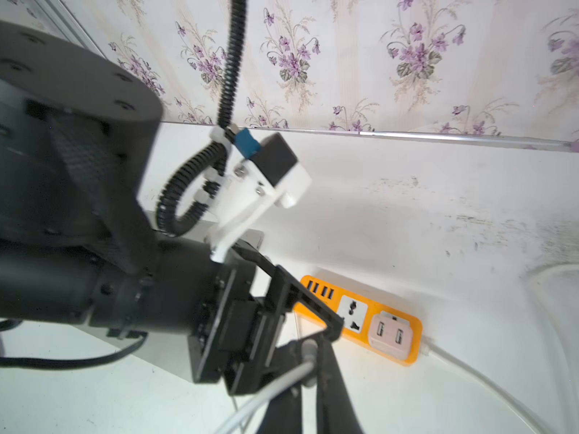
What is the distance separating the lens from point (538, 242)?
0.309m

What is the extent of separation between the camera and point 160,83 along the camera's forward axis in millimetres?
669

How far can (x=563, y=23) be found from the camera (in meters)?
0.295

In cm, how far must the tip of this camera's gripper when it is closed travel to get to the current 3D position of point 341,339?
24.8

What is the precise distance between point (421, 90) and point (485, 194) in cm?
20.6

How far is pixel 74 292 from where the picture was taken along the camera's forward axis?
0.413 feet

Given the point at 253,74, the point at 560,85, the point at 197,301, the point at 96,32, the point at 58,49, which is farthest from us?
the point at 96,32

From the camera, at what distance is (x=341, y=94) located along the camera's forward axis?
49.2 centimetres

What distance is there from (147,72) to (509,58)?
780 mm

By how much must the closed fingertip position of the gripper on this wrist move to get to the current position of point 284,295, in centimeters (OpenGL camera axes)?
(-0.9, 0.4, -5.9)

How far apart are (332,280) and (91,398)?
1.239 feet

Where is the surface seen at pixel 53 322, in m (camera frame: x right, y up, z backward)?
(-0.118, -0.049, -0.131)

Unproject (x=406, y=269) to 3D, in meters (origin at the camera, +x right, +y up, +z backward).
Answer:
(0.169, -0.070, -0.337)

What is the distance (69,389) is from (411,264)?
531 millimetres

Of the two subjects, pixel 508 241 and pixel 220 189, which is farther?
pixel 508 241

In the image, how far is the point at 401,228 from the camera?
0.371 meters

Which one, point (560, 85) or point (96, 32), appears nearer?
point (560, 85)

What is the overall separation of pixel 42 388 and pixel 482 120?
83.7cm

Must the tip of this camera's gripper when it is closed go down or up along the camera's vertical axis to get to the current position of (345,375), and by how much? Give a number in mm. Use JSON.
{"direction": "down", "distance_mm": 130}

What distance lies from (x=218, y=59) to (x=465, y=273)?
1.982 ft

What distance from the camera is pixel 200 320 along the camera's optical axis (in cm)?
16.0

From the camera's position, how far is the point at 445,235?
0.347m

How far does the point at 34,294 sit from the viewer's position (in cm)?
11.9

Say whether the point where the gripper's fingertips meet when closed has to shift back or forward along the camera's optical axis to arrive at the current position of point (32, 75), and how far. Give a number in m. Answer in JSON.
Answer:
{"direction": "back", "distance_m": 0.017}

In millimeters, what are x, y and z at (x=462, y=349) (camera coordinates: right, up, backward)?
(205, -146, -274)

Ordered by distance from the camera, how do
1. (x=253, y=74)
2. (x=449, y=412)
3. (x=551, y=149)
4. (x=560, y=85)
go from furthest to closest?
(x=253, y=74)
(x=551, y=149)
(x=560, y=85)
(x=449, y=412)
